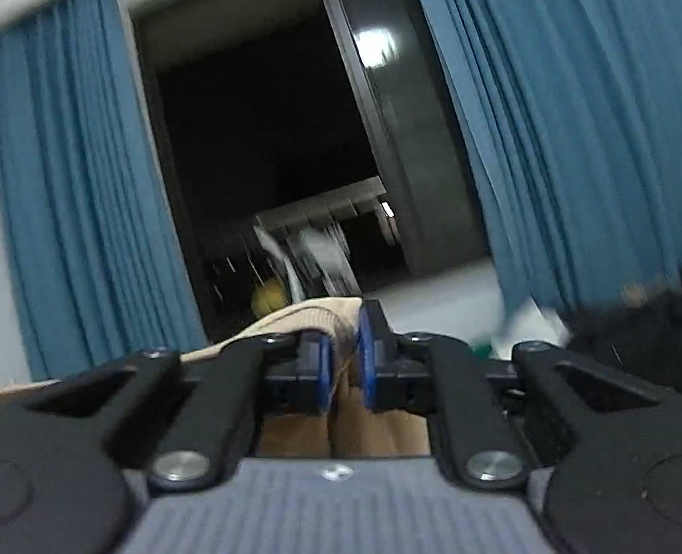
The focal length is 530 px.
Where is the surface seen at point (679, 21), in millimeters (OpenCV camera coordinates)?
(1315, -920, 1565)

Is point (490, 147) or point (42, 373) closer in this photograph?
point (490, 147)

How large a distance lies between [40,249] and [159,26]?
1.100 metres

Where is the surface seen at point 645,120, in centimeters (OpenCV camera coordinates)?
(109.7, -52.3, 162.5)

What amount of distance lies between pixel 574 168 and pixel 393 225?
27.85 inches

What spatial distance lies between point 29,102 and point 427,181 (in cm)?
171.9

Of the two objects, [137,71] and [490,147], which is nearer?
[490,147]

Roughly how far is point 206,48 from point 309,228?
0.913 m

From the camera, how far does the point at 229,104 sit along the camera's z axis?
217.0cm

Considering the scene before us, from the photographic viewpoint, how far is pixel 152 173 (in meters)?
1.919

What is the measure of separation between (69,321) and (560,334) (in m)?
1.812

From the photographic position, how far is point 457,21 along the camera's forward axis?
164.2 centimetres

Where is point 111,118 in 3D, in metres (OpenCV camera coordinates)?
(-0.916, -0.603, 1.906)

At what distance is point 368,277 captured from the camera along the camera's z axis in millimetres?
2043

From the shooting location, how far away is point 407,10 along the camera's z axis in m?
1.886

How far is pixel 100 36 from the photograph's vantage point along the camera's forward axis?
1869mm

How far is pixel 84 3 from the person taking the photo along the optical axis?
1859 mm

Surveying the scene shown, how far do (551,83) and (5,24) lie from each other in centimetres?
225.2

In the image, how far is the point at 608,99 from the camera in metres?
1.646

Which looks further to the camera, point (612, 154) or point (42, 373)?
point (42, 373)

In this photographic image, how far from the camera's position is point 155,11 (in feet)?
6.586
